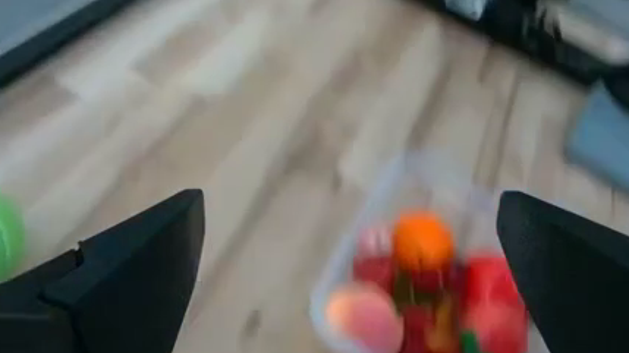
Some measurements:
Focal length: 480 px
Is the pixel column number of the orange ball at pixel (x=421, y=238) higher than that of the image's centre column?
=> yes
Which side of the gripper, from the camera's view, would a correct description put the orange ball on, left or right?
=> right
